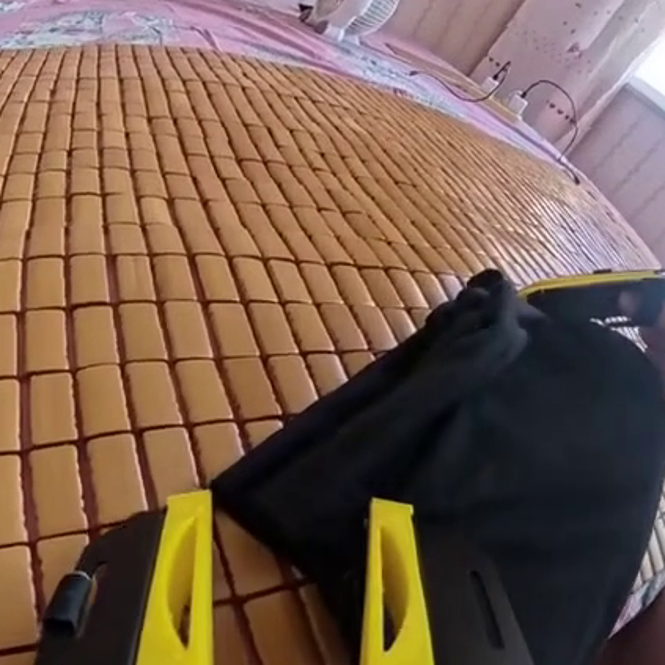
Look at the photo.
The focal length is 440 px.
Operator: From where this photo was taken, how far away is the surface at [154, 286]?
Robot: 26 centimetres.
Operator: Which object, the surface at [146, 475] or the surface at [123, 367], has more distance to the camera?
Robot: The surface at [123, 367].
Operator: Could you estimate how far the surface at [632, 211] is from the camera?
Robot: 161 centimetres.
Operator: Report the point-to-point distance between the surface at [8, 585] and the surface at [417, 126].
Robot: 83 centimetres.
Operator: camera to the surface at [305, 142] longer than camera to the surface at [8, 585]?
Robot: Yes.
